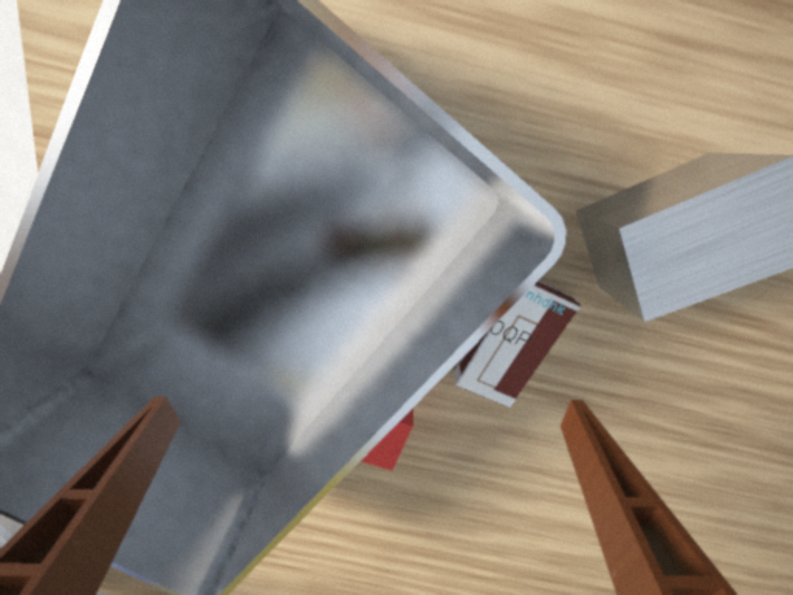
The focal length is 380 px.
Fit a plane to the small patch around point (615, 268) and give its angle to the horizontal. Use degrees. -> 90 deg
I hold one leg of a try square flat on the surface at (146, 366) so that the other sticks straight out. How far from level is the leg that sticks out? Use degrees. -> 90 deg
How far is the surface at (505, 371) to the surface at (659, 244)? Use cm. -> 9.4 centimetres
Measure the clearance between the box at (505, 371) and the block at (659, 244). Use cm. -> 1.5 centimetres
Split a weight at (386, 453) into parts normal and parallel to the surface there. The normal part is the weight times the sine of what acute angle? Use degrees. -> 90 deg
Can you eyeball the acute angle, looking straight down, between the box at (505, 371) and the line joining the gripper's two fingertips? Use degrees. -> 65 deg
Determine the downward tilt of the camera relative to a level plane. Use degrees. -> 68 deg
